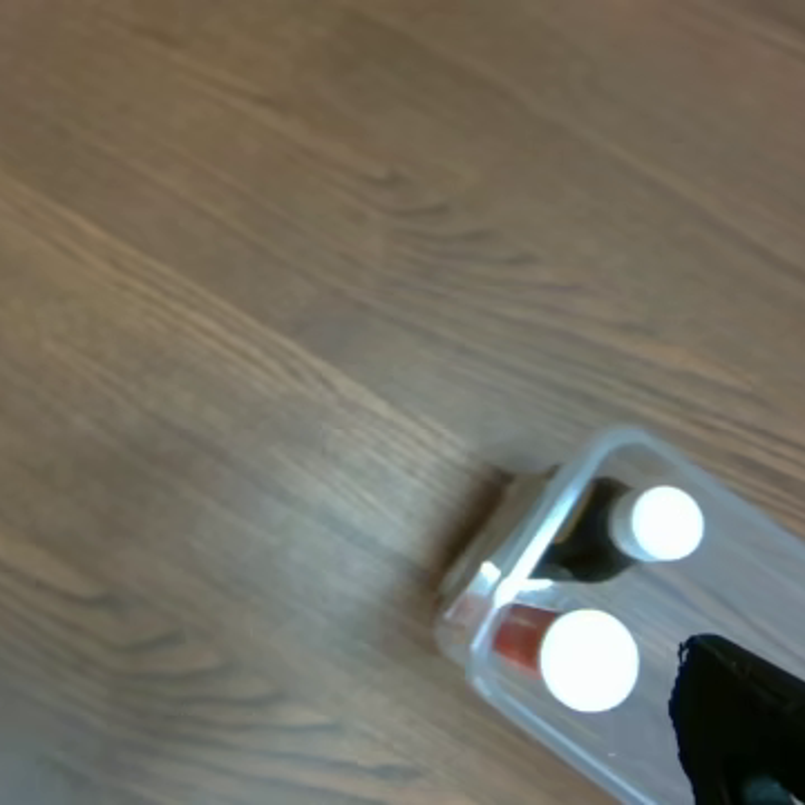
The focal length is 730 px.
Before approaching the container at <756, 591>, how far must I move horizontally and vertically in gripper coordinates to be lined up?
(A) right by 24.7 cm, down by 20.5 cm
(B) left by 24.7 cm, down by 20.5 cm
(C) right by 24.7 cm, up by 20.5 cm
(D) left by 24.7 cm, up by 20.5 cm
(A) right by 24.7 cm, down by 20.5 cm
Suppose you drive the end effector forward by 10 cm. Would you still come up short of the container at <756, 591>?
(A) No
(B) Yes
(B) Yes
